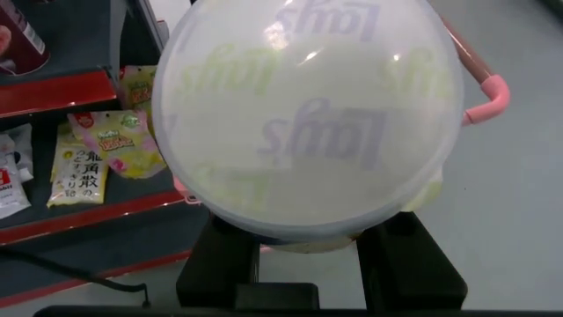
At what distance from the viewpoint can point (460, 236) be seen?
1.258 m

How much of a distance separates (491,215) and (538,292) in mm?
329

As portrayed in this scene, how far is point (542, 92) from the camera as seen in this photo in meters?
1.734

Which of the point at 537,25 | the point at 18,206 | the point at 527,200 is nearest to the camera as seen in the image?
the point at 18,206

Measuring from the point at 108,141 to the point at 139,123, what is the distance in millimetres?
96

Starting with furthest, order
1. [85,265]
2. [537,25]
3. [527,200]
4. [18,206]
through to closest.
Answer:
[537,25] > [527,200] > [85,265] > [18,206]

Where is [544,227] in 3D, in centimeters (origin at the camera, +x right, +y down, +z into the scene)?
(119.0, 30.3, 130.6)

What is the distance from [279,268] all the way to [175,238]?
1.409 ft

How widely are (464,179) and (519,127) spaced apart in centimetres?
52.7

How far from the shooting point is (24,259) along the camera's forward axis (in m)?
1.058

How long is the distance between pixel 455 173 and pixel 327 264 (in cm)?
78.1

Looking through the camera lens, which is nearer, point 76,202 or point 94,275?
point 76,202

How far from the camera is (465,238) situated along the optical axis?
49.44 inches

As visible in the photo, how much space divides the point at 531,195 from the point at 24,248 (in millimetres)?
2166

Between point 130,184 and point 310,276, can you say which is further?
point 310,276

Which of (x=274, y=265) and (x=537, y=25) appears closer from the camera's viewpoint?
(x=274, y=265)

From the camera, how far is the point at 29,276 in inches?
41.00

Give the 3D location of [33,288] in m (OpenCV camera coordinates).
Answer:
(-0.882, 0.455, 1.028)

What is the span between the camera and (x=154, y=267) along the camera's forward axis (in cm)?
115.8

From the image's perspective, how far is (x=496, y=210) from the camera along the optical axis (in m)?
1.329

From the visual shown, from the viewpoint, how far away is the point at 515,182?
55.56 inches

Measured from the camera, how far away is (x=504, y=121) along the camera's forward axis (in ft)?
5.220

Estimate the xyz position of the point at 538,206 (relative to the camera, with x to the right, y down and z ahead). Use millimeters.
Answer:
(1205, 215, 1352)
